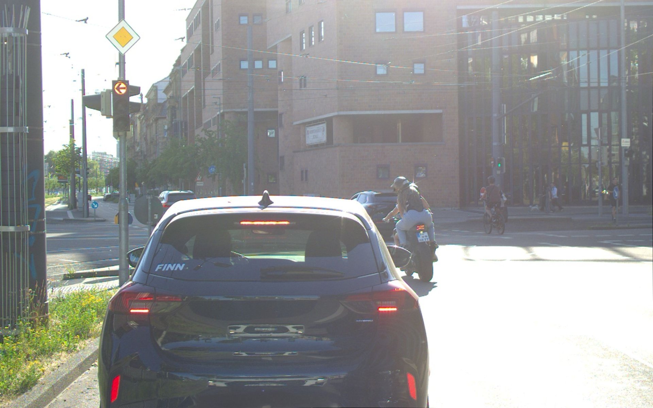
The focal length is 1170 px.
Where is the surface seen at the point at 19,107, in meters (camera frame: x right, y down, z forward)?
(-2.78, -0.84, 10.62)

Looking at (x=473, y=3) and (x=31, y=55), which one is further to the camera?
(x=473, y=3)

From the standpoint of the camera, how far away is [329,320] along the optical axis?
214 inches

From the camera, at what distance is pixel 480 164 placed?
246ft

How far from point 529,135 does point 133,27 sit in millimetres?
57049

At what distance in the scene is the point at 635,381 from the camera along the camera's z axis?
9158 millimetres

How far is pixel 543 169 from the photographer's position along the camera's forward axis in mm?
73092

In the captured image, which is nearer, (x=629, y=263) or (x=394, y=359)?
(x=394, y=359)

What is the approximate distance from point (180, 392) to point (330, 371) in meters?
0.72

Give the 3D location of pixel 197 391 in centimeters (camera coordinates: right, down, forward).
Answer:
(-61, 91, 556)

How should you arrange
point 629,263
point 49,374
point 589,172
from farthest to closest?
point 589,172 → point 629,263 → point 49,374

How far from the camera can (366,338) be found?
5546 mm

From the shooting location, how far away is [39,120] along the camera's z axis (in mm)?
11162

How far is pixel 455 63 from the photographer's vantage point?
245 feet

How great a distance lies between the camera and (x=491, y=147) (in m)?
74.6

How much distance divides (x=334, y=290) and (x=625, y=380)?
4.40m

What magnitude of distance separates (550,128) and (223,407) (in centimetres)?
7520

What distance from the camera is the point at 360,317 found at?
18.6ft

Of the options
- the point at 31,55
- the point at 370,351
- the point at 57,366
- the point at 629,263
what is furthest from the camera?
the point at 629,263

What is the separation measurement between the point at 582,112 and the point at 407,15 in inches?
500

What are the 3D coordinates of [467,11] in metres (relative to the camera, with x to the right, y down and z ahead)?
(9.16, -11.97, 74.65)

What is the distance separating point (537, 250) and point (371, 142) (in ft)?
155

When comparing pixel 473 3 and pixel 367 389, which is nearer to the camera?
pixel 367 389
